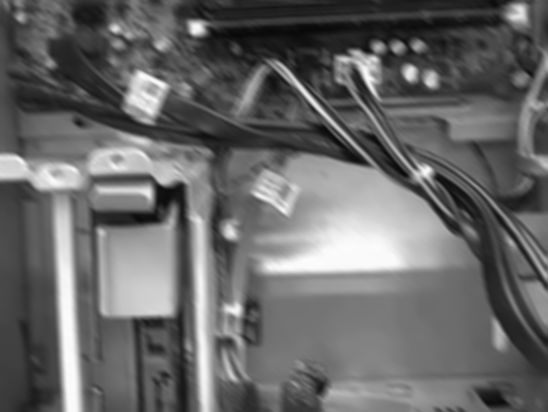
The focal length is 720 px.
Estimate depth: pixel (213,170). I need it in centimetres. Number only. 29.0
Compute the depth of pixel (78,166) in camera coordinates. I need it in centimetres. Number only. 20.4
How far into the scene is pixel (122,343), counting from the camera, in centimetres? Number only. 21.3
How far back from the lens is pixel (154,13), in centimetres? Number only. 33.2
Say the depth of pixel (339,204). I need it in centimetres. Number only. 36.5
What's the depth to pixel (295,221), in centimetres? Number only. 36.6
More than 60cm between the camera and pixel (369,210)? No
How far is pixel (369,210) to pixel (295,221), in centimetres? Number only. 3.7
